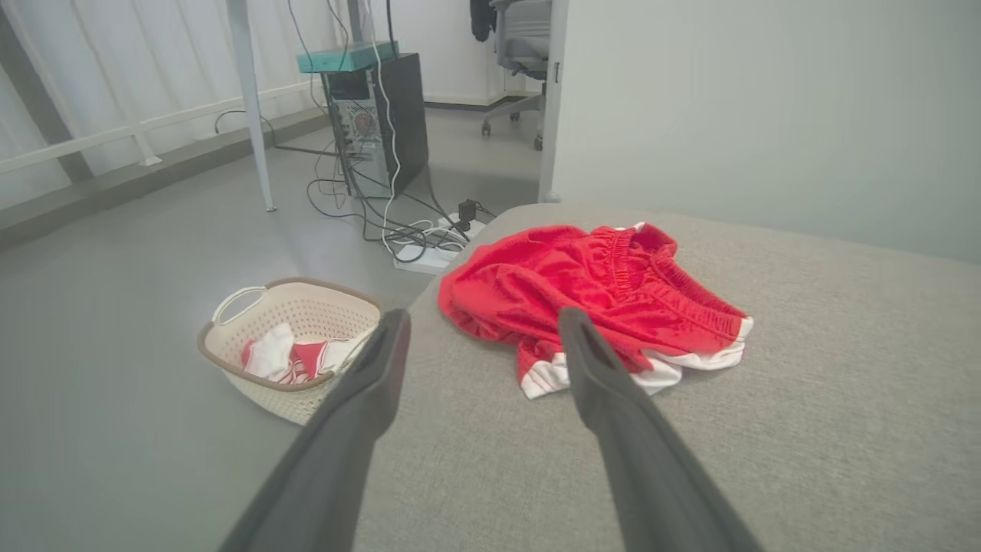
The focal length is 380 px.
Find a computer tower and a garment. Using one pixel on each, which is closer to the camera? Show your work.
Computer tower: at (359, 113), depth ~ 129.8 cm
Garment: at (604, 271), depth ~ 34.5 cm
Depths: 34.5 < 129.8
Answer: garment
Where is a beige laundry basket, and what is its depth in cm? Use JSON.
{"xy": [328, 313], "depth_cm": 79.0}
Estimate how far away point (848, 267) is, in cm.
36.7
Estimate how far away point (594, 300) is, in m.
0.302
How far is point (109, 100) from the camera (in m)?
1.226
